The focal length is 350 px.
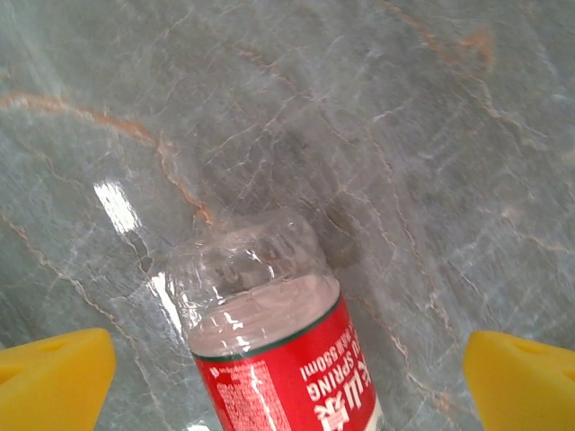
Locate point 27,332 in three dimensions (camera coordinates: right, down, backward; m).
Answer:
(-0.129, 0.059, -0.176)

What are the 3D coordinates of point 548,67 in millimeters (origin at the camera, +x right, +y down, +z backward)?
(123, -69, -163)

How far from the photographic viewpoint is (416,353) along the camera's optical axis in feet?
0.604

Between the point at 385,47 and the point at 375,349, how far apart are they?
0.148 meters

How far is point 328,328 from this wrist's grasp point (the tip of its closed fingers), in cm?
3.6

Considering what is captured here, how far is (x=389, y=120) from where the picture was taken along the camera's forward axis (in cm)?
16.5

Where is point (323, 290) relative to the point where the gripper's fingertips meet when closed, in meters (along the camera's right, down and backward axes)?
(0.014, -0.007, -0.037)

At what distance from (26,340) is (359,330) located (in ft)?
0.555

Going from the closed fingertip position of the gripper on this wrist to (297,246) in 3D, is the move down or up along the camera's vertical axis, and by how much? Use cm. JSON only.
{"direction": "up", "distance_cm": 2.2}

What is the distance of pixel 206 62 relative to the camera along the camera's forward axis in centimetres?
15.8

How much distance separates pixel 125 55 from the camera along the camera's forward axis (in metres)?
0.157

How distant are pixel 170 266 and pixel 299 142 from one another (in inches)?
3.41

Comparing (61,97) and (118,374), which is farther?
(118,374)

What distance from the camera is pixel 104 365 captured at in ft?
0.295

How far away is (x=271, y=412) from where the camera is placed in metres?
0.122

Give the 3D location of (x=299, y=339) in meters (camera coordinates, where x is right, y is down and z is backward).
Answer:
(0.006, 0.042, -0.121)

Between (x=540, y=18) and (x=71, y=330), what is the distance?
269 millimetres

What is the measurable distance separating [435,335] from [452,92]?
12.1 centimetres

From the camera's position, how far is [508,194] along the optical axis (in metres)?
0.172

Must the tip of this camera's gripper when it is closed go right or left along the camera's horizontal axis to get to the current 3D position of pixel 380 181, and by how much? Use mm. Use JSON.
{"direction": "right", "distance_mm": 45}

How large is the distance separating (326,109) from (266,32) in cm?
4.3

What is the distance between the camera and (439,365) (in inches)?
7.31

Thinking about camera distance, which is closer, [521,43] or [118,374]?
[521,43]

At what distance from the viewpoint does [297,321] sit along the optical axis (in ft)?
0.401

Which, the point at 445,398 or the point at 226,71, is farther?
the point at 445,398
